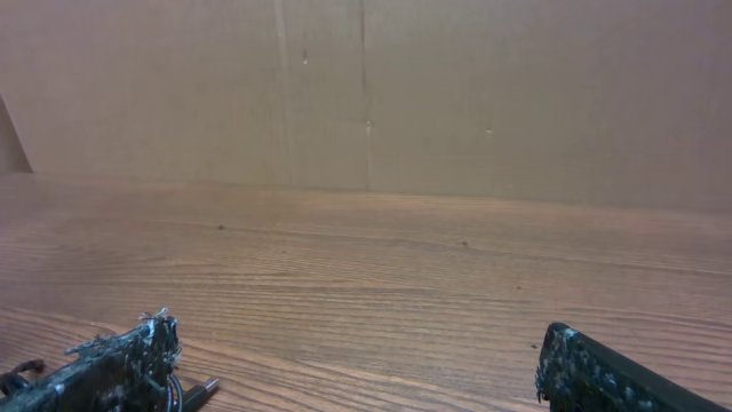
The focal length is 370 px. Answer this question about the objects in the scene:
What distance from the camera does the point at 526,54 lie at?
511mm

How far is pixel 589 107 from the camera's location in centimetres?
51.6

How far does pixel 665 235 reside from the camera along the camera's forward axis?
1.541 ft

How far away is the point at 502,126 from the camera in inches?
21.87

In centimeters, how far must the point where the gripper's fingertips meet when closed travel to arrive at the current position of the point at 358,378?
23.3

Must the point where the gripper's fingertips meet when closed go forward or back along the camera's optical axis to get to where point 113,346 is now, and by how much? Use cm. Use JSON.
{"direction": "back", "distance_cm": 2.1}

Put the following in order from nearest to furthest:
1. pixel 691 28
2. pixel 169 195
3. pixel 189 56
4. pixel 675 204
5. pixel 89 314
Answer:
pixel 89 314 → pixel 691 28 → pixel 675 204 → pixel 189 56 → pixel 169 195

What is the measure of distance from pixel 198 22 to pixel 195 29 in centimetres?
1.4

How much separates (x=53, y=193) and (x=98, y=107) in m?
0.195

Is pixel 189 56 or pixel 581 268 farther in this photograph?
pixel 189 56

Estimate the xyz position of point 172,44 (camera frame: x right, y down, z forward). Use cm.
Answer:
(-33.4, -27.9, 64.4)

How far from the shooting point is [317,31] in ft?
1.877

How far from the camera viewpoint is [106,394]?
70 mm

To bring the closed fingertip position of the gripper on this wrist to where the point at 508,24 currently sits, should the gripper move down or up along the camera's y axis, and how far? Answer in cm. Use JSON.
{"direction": "up", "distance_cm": 28.0}

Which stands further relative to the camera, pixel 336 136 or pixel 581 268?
pixel 336 136

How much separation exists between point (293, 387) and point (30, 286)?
1.248ft

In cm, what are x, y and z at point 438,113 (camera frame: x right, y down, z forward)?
(11.6, -13.9, 57.3)

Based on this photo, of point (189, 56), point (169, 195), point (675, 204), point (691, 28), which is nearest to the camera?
point (691, 28)

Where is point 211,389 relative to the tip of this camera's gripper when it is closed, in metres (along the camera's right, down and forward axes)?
(-0.121, 0.113, 0.200)

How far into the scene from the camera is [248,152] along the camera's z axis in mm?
689

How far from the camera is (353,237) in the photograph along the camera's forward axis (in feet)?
1.677

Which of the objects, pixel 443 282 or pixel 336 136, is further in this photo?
pixel 336 136

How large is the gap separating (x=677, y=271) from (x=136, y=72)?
875 mm

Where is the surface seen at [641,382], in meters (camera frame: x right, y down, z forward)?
(0.049, 0.031, 0.064)

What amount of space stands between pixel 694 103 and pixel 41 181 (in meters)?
1.194

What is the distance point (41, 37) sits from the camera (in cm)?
71.0

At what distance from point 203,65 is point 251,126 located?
0.130m
